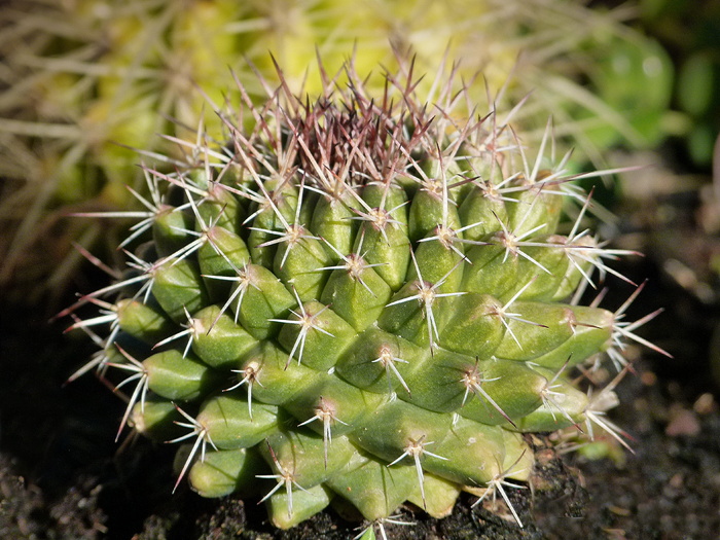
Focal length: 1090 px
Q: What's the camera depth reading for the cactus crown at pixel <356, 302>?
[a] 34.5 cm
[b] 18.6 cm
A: b
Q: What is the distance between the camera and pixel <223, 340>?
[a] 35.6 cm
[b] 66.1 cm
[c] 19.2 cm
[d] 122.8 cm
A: c
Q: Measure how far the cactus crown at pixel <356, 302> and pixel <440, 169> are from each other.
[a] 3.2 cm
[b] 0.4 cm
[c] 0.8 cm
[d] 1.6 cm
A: a
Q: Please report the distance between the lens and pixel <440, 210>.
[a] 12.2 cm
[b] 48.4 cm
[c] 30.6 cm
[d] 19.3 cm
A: d
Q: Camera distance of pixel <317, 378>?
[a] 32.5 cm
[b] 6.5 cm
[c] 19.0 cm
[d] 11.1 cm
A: c
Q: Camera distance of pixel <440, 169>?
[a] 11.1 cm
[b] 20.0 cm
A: b
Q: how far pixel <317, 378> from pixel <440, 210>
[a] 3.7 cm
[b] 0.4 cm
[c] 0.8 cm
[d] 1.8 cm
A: a
